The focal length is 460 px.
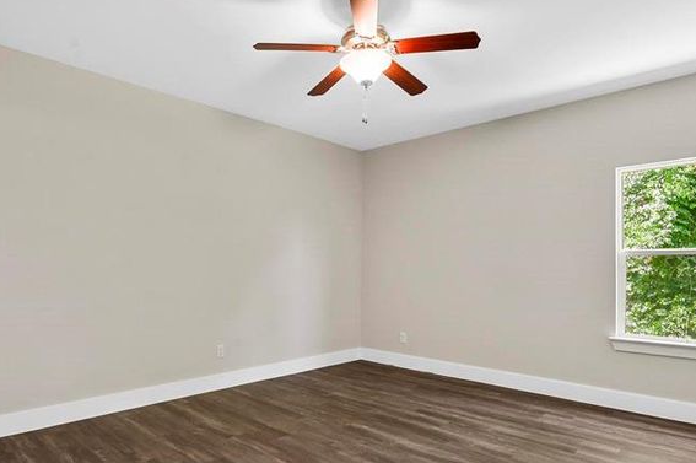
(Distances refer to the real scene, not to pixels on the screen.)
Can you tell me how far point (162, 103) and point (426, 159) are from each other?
2801 millimetres

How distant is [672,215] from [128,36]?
13.8 ft

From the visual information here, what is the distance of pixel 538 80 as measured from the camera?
382 cm

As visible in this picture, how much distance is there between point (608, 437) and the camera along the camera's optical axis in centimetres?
304

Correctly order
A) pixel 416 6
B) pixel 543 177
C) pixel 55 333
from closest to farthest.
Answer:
pixel 416 6, pixel 55 333, pixel 543 177

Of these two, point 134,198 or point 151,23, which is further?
point 134,198

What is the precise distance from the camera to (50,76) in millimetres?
3537

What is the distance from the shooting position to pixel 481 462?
2629 millimetres

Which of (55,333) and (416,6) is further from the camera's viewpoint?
(55,333)

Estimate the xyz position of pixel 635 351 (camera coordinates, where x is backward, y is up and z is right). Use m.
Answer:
(-3.67, -0.99, 2.34)

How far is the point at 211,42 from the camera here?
323cm

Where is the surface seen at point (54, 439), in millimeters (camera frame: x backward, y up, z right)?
(-2997, -1427, -2012)

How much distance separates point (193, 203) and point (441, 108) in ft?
8.12

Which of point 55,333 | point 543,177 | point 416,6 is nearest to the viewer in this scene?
point 416,6

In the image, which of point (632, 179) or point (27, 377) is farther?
point (632, 179)

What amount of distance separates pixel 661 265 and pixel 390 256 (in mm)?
2783

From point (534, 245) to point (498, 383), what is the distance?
4.62ft

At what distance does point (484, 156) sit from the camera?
485 cm

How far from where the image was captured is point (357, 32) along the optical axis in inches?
103

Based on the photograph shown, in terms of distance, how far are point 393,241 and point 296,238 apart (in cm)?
122

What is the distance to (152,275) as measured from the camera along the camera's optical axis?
3.99m

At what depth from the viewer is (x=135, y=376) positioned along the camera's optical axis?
3.77 meters

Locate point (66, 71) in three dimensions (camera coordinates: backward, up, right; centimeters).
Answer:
(-362, 118, -213)
